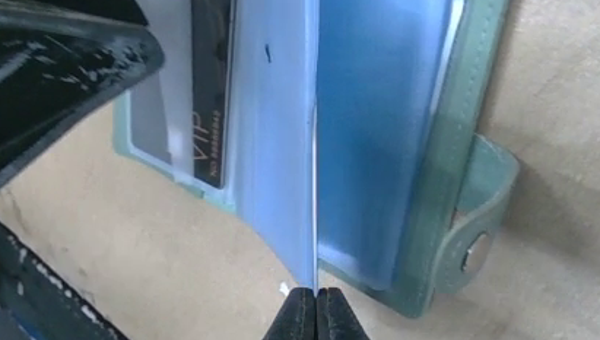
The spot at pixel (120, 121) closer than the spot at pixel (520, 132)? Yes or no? no
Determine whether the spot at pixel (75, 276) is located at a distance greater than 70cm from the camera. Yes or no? no
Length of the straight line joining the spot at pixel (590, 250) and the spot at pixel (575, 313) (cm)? 1.8cm
